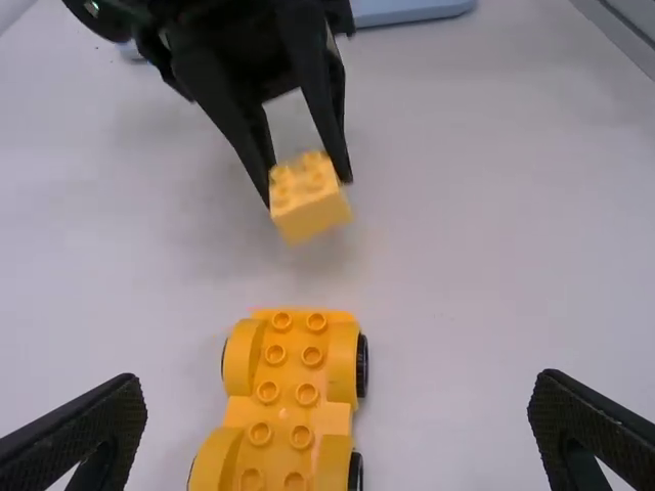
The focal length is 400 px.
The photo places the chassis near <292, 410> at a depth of 158 millimetres.
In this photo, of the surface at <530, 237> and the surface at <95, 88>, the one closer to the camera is the surface at <530, 237>.
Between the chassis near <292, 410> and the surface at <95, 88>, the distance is 393 millimetres.
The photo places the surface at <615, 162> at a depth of 252 millimetres.
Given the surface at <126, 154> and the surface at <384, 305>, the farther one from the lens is the surface at <126, 154>.
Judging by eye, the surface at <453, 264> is 218 millimetres from the camera.
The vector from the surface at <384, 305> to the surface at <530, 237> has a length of 93 millimetres.
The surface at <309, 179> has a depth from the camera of 181 millimetres.
